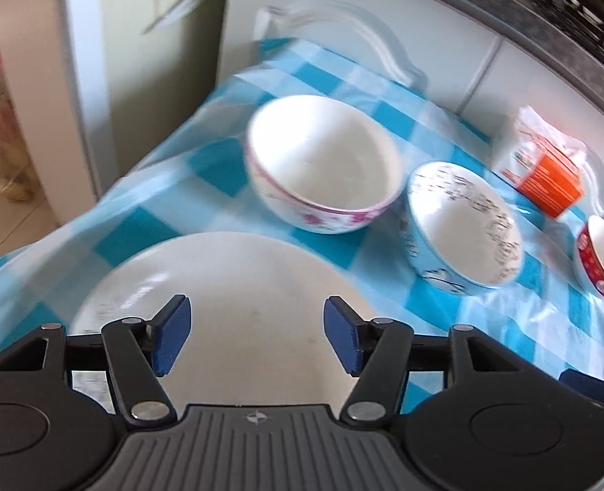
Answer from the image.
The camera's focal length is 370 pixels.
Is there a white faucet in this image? no
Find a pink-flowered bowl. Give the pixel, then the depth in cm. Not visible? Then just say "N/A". 323,168, 35.4cm
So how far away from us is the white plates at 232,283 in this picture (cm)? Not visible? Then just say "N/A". approx. 24.9cm
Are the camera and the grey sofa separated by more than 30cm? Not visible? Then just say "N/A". N/A
